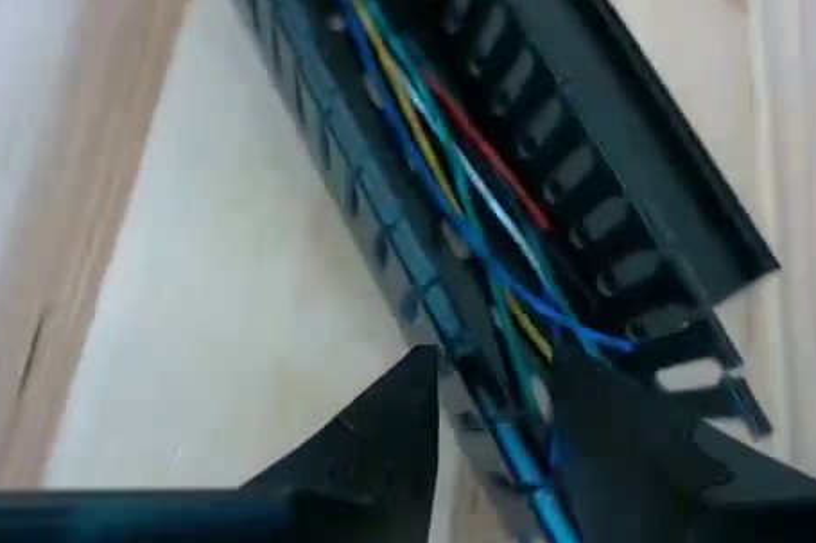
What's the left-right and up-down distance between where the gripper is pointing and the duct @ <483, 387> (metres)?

0.001 metres left; 0.016 metres down.

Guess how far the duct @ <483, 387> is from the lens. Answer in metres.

Approx. 0.133 metres.

